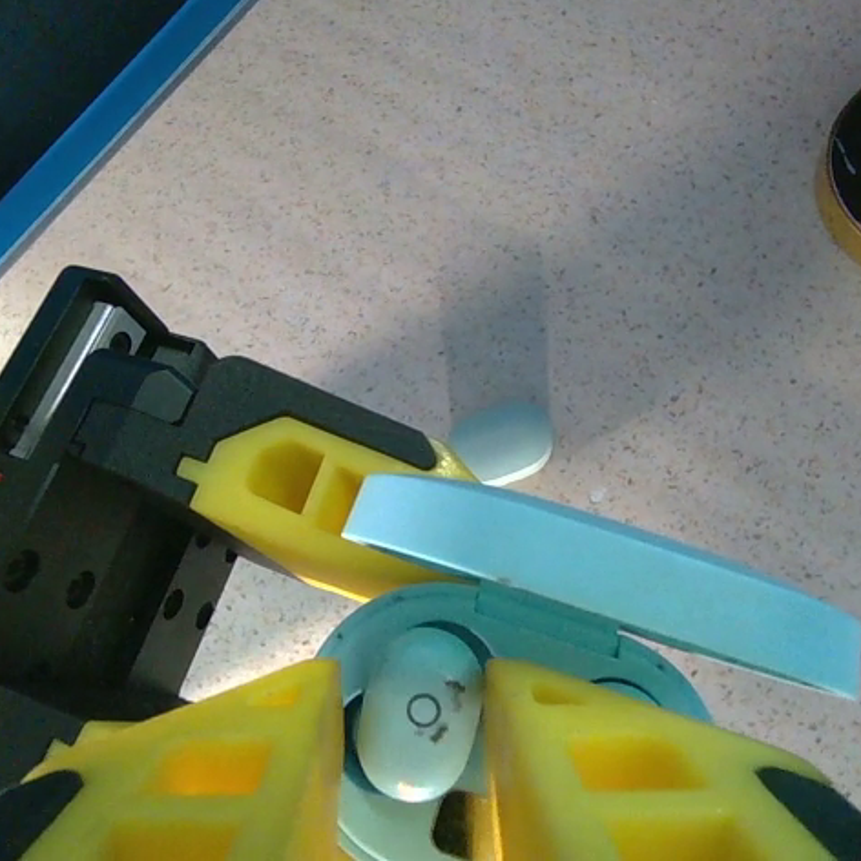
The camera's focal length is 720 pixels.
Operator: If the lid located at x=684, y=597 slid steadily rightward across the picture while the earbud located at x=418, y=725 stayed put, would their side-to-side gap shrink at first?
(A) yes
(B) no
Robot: B
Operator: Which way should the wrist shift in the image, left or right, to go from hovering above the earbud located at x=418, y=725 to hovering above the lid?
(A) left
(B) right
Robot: B
